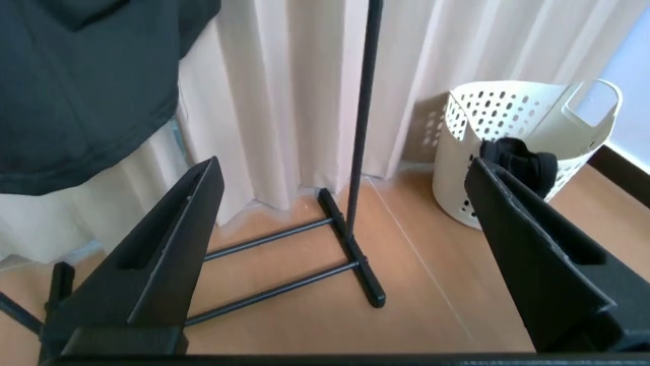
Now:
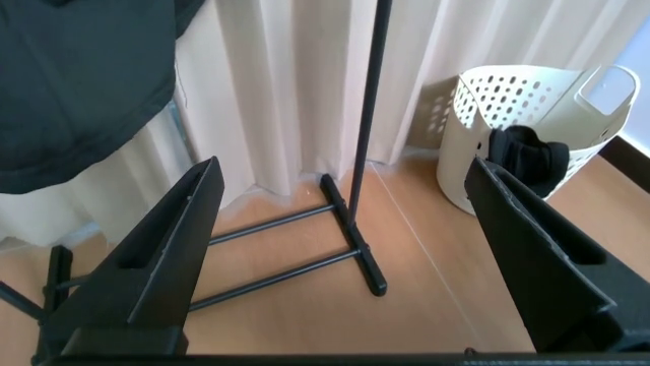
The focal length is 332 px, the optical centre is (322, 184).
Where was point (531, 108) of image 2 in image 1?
[521, 121]
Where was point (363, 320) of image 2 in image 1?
[362, 332]
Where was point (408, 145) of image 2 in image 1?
[404, 160]
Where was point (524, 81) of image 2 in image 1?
[513, 96]
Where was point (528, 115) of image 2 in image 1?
[519, 128]
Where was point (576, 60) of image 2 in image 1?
[562, 75]
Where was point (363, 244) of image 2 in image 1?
[361, 256]
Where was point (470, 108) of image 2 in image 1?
[463, 122]
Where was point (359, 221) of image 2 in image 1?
[356, 233]
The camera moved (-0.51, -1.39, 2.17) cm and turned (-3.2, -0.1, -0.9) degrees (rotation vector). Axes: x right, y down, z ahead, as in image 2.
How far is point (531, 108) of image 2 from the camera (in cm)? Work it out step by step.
Same point in image 1: (521, 121)
Lens distortion: small
With the camera's turn undone = (521, 121) rotated by (3.2, 0.1, 0.9) degrees = (525, 105)
Shift in x = 525 − 531 = -6 px, too small to triangulate
Depth by eye ≈ 103.7 cm
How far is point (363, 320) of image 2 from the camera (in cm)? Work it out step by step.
Same point in image 1: (362, 332)
Lens distortion: small
With the camera's turn undone = (362, 332) rotated by (3.2, 0.1, 0.9) degrees = (360, 311)
Shift in y = 311 − 320 = -9 px, too small to triangulate
Depth by eye ≈ 80.2 cm
